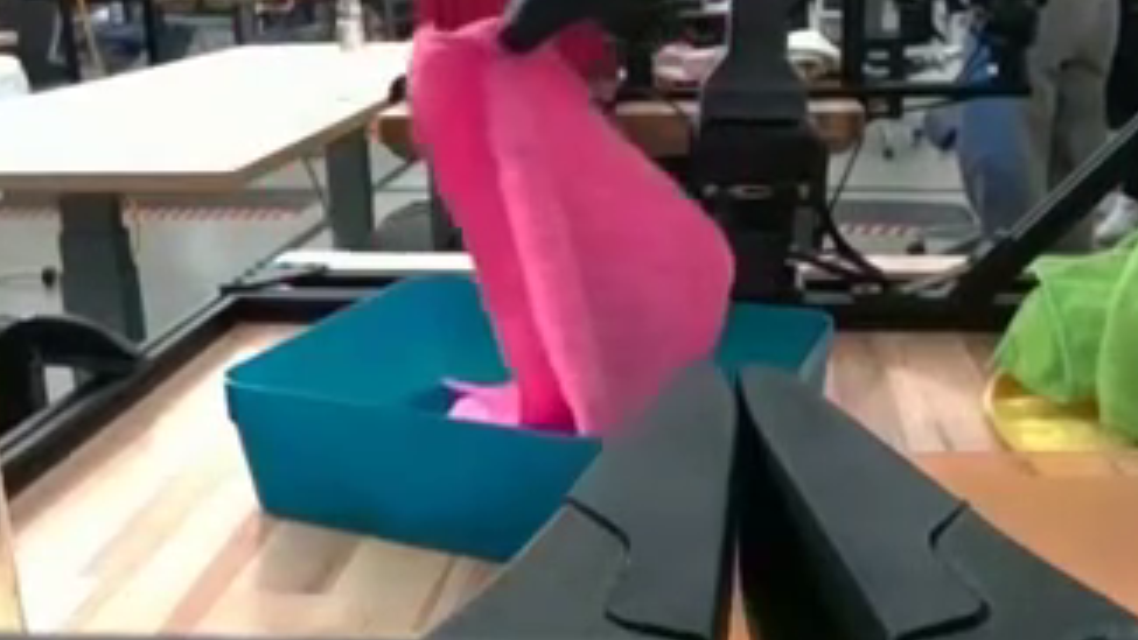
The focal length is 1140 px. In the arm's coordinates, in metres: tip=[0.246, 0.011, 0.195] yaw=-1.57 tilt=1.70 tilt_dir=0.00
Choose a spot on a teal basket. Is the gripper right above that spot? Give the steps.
Teal basket: at (386, 435)
Where the gripper would land: below the image
Error right in the image: about -0.123 m
Error up in the image: about 0.338 m
Image right, in the arm's axes = (cos(yaw), sin(yaw)) = (cos(-1.57), sin(-1.57)) = (0.001, -1.000)
Image up, in the arm's axes = (-sin(yaw), cos(yaw)) = (1.000, 0.001)
Move = error right * image right + error up * image up = -0.123 * (0.001, -1.000) + 0.338 * (1.000, 0.001) = (0.338, 0.123) m
New position = tip + move = (0.246, 0.011) + (0.338, 0.123) = (0.584, 0.134) m
Length of the move = sqrt(0.338^2 + 0.123^2) = 0.360 m
Lined up (within 0.02 m)? 0.360 >= 0.02, so no
